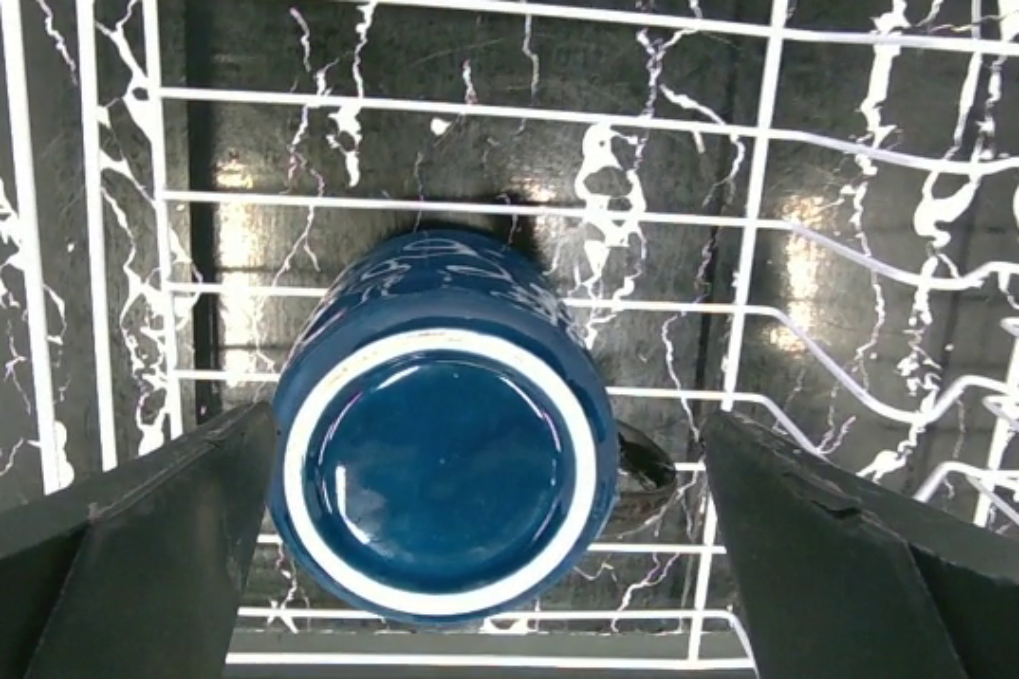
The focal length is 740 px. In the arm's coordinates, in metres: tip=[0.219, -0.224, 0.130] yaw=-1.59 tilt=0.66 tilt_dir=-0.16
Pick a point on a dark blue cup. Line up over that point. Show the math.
Dark blue cup: pixel (443, 440)
Where the gripper would land: (486, 410)
Error right in the picture ≈ -0.010 m
Error up in the picture ≈ -0.007 m
Picture right, in the arm's axes = (cos(yaw), sin(yaw)) = (cos(-1.59), sin(-1.59)) = (-0.019, -1.000)
Picture up, in the arm's axes = (-sin(yaw), cos(yaw)) = (1.000, -0.019)
Move = error right × picture right + error up × picture up = -0.010 × (-0.019, -1.000) + (-0.007) × (1.000, -0.019) = (-0.007, 0.010) m
Target = tip + move = (0.219, -0.224) + (-0.007, 0.010) = (0.212, -0.214) m
Length of the move = √((-0.007)² + 0.010²) = 0.012 m
Lined up already (within 0.02 m)? 0.012 < 0.02, so yes
